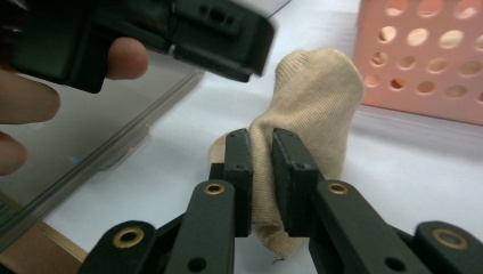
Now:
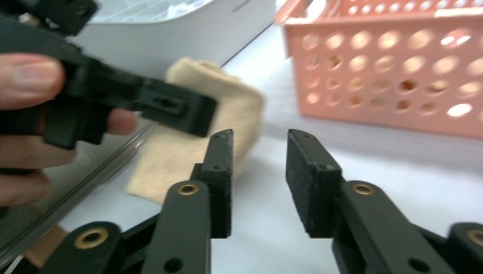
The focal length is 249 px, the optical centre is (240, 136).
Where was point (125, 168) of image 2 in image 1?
[134, 151]
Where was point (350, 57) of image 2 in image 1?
[441, 31]
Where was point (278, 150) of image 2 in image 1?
hidden
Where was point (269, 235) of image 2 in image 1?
hidden
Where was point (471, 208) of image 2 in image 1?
out of view
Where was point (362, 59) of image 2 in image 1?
[457, 35]
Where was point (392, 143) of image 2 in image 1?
[465, 140]
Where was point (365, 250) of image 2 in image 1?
on the gripper
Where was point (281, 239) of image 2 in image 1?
hidden
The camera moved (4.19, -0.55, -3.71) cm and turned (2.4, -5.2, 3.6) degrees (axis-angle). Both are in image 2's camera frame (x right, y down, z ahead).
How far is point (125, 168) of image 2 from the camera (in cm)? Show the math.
Same point in image 1: (134, 151)
Lens distortion: small
Without the rotation = (134, 151) rotated by (-2.4, 5.2, -3.6) degrees = (161, 167)
Parallax in x = 161 - 125 = 36 px
Pixels from centre = 161 - 240 = -79 px
Depth = (focal length × move right - pixels from centre × move ahead) / parallax = (249 × 4.19 - (-79) × (-3.71)) / 36 = (1043.31 - 293.09) / 36 = 750.22 / 36 = 20.8 cm
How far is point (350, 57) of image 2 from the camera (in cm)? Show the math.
Same point in image 1: (441, 31)
Lens distortion: small
Without the rotation = (441, 31) rotated by (-2.4, 5.2, -3.6) degrees = (470, 21)
Parallax in x = 470 - 350 = 120 px
Pixels from centre = 470 - 240 = 230 px
Depth = (focal length × move right - pixels from centre × move ahead) / parallax = (249 × 4.19 - 230 × (-3.71)) / 120 = (1043.31 - (-853.3)) / 120 = 1896.61 / 120 = 15.8 cm
